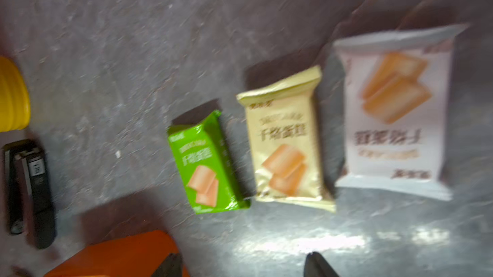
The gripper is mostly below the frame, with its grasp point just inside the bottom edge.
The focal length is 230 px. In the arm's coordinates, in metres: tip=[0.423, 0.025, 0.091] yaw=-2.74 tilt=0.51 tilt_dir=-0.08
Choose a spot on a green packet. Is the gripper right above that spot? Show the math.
Green packet: at (198, 145)
Where the gripper would land: (284, 198)
Error right in the image ≈ -0.069 m
Error up in the image ≈ 0.026 m
Image right, in the arm's axes = (cos(yaw), sin(yaw)) = (cos(-2.74), sin(-2.74)) = (-0.920, -0.391)
Image up, in the arm's axes = (-sin(yaw), cos(yaw)) = (0.391, -0.920)
Move = error right × image right + error up × image up = -0.069 × (-0.920, -0.391) + 0.026 × (0.391, -0.920) = (0.074, 0.003) m
Goal = tip + move = (0.423, 0.025) + (0.074, 0.003) = (0.497, 0.028) m
Distance to move = √(0.074² + 0.003²) = 0.074 m
Lined up (within 0.02 m)? 0.074 ≥ 0.02, so no
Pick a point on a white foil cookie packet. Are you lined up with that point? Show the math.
White foil cookie packet: at (395, 63)
Where the gripper would land: (284, 198)
Error right in the image ≈ 0.051 m
Error up in the image ≈ 0.079 m
Image right, in the arm's axes = (cos(yaw), sin(yaw)) = (cos(-2.74), sin(-2.74)) = (-0.920, -0.391)
Image up, in the arm's axes = (-sin(yaw), cos(yaw)) = (0.391, -0.920)
Move = error right × image right + error up × image up = 0.051 × (-0.920, -0.391) + 0.079 × (0.391, -0.920) = (-0.016, -0.093) m
Goal = tip + move = (0.423, 0.025) + (-0.016, -0.093) = (0.407, -0.068) m
Distance to move = √((-0.016)² + (-0.093)²) = 0.094 m
Lined up (within 0.02 m)? 0.094 ≥ 0.02, so no
